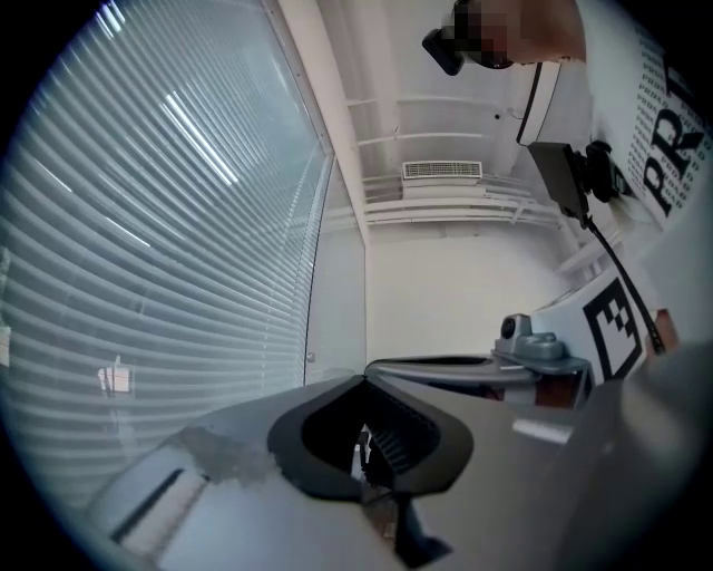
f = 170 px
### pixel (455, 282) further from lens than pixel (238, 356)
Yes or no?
Yes

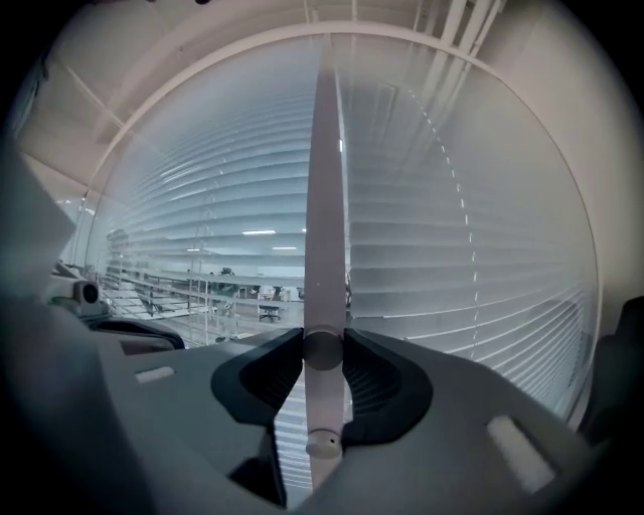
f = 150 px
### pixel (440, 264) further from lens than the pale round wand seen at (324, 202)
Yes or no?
Yes

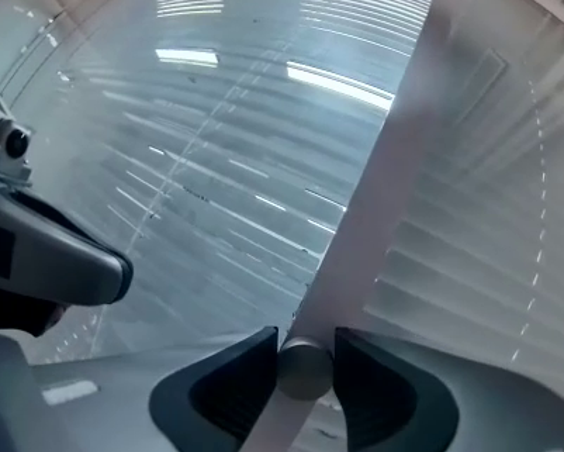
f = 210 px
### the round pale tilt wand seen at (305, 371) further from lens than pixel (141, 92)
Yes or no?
No

